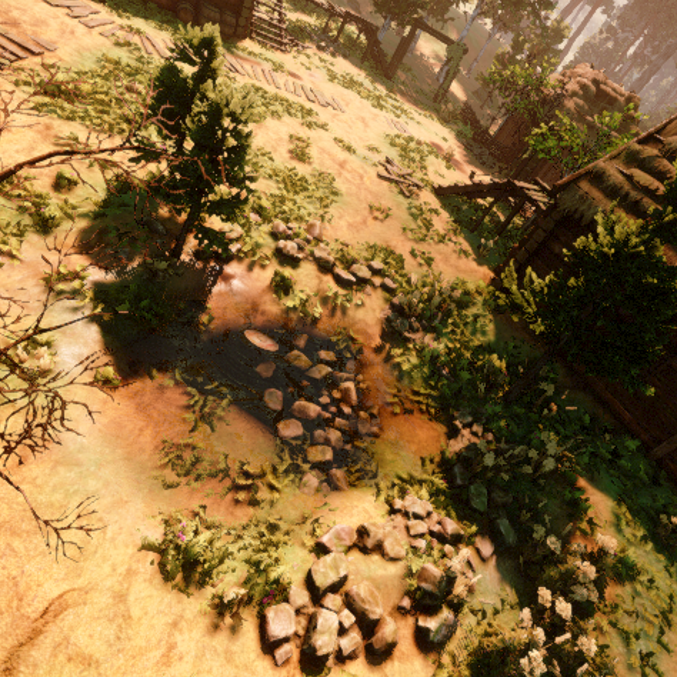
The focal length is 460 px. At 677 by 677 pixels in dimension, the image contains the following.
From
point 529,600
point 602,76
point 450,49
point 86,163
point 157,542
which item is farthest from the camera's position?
point 450,49

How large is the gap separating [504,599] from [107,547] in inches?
237

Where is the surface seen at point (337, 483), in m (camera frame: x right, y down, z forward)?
(0.03, 2.54, 8.40)

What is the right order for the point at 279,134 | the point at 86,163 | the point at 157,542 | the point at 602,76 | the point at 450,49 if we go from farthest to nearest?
the point at 450,49 → the point at 602,76 → the point at 279,134 → the point at 86,163 → the point at 157,542

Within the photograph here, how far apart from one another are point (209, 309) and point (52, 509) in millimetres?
4620

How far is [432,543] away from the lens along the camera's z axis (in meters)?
7.50

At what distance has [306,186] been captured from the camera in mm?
13096

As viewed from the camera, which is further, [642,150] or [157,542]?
[642,150]

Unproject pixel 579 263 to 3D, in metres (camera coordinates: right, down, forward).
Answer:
(4.71, -1.47, 8.42)

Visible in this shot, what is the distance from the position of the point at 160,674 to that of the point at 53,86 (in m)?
12.0

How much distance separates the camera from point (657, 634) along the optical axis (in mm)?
7622

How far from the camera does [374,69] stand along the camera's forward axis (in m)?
26.1

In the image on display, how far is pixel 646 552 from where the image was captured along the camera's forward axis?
28.8 feet

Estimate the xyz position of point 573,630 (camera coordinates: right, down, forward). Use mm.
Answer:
(3563, 4375, 6938)

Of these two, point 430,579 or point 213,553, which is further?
point 430,579

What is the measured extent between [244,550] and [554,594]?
4898 millimetres

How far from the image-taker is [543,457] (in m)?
9.51

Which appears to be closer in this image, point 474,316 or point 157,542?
point 157,542

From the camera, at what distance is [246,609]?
618cm

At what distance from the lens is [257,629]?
20.0 ft

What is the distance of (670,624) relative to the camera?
781cm

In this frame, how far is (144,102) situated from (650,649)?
52.9ft

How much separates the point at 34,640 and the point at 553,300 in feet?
29.0
